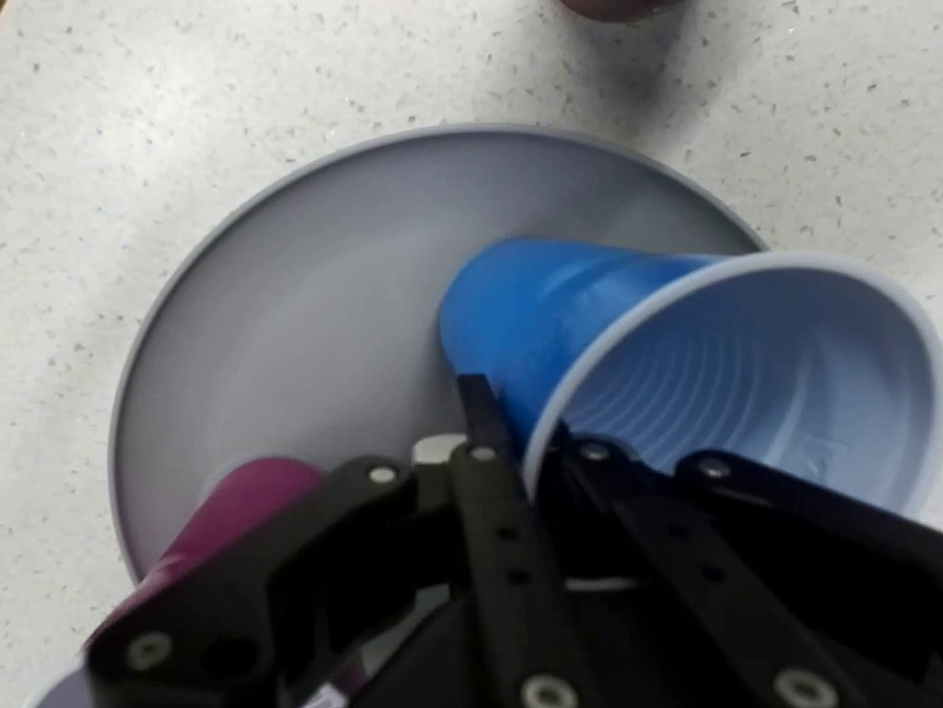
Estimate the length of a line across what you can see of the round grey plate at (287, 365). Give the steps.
Physical size: about 20.6 cm
Edge pixels: (112, 447), (639, 155)
Apparent size = sqrt((639 - 112)^2 + (447 - 155)^2) = 602 px
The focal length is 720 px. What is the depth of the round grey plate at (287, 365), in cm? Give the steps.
Distance from the camera = focal length * physical size / apparent size = 720 * 20.6 / 602 = 24.6 cm
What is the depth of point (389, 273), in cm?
25.3
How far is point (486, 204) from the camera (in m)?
0.243
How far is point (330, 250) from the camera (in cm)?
24.8
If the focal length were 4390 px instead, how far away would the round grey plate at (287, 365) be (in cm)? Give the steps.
Distance from the camera = focal length * physical size / apparent size = 4390 * 20.6 / 602 = 150.2 cm
